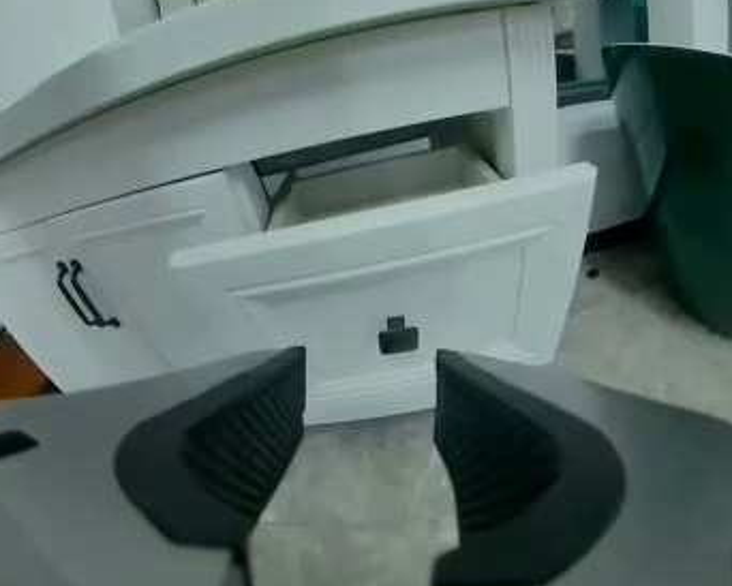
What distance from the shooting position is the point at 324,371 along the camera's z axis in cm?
30.1

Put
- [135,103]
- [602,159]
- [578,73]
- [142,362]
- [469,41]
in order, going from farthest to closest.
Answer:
[578,73], [602,159], [142,362], [135,103], [469,41]

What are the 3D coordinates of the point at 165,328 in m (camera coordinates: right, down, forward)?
(-0.295, 0.066, 0.453)

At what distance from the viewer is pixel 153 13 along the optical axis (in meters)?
0.591

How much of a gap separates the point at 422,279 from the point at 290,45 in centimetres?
21.6

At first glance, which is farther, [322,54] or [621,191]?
[621,191]

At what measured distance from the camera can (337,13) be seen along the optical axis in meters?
0.173

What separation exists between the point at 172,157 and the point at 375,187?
10.34 inches

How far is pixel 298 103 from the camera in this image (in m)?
0.249

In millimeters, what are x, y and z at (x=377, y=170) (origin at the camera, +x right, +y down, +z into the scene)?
(16, -165, 416)

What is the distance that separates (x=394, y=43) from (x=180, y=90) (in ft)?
0.670

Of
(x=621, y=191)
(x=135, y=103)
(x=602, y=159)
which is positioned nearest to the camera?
(x=135, y=103)

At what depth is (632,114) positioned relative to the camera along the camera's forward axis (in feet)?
1.569

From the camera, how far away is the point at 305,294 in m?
0.224

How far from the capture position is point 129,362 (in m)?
0.524

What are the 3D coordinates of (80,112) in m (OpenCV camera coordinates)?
(-0.269, -0.146, 0.208)

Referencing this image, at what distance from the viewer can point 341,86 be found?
240mm

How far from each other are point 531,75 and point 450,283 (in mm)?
210

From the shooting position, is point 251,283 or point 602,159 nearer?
point 251,283

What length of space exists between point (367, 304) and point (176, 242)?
0.847ft

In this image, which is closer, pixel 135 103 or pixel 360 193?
pixel 135 103

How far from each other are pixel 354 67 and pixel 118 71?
0.208m

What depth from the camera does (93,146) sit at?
0.263 metres
